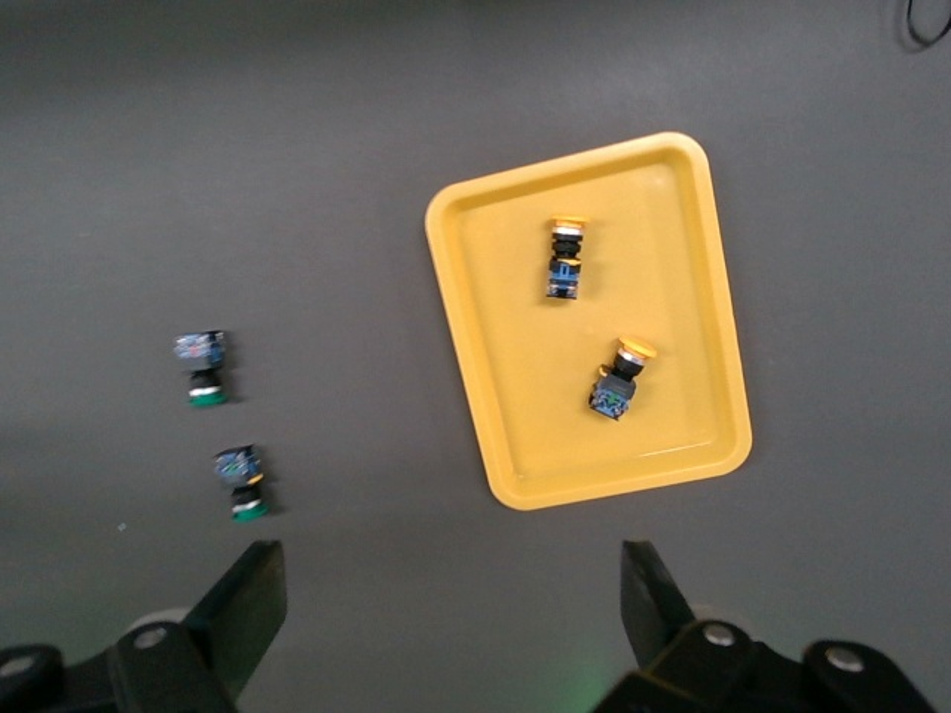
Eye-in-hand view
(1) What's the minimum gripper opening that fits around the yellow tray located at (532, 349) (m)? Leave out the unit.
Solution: 0.266
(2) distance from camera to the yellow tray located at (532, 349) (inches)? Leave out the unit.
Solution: 23.3
